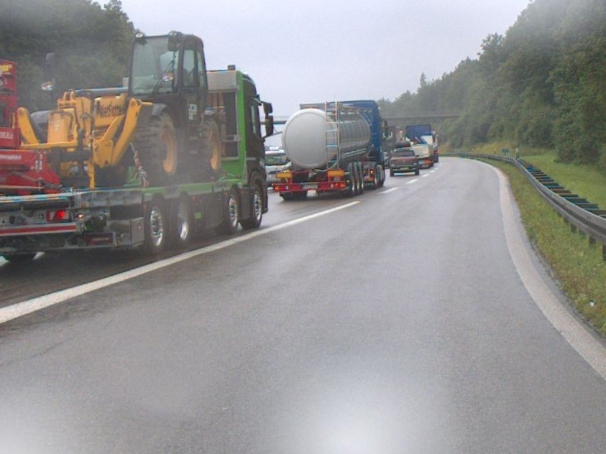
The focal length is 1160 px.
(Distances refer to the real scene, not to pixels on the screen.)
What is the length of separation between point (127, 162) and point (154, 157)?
198 cm

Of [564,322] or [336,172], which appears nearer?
[564,322]

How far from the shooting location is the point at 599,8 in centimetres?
4315

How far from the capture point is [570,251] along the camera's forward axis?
15.2m

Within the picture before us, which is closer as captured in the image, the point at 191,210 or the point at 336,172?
the point at 191,210

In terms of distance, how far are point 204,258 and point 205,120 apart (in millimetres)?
4918

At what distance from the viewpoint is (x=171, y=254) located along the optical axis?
17.6m

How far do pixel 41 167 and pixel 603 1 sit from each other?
32.8 metres

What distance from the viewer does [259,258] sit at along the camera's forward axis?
668 inches

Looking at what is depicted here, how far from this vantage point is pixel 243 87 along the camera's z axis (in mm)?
23492

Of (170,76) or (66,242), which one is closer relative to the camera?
(66,242)

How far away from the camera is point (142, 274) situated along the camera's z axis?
14981 millimetres

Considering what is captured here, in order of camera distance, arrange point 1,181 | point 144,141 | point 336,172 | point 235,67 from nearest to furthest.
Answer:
1. point 1,181
2. point 144,141
3. point 235,67
4. point 336,172

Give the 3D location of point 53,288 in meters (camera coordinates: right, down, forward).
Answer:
(-2.96, 0.69, 13.93)

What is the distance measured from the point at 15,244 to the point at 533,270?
7057 millimetres

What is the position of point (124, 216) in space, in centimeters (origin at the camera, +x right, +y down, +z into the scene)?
(-261, -15, 1715)

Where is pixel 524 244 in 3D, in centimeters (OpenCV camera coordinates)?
(370, 27, 1931)

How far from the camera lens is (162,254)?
17914 mm

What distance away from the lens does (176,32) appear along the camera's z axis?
65.5 ft

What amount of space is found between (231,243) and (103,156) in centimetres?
268

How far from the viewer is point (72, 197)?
14.8 meters

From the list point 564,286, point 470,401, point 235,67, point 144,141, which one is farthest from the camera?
point 235,67

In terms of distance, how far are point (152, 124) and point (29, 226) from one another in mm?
4038
